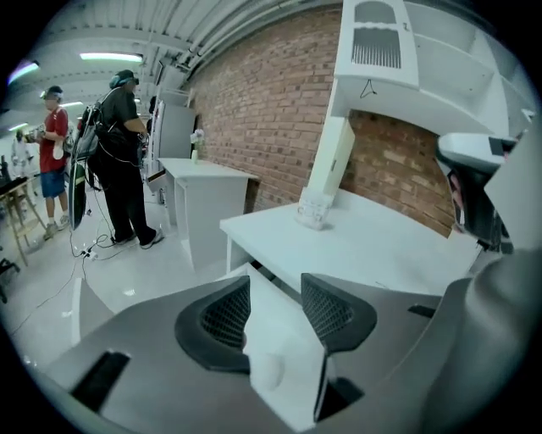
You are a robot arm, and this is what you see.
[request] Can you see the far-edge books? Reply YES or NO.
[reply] NO
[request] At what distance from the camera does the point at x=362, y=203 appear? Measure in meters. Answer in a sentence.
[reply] The depth is 0.543 m.
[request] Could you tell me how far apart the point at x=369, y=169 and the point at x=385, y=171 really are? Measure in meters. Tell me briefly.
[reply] About 0.085 m, straight-line.
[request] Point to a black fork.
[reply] I can't spot any black fork.
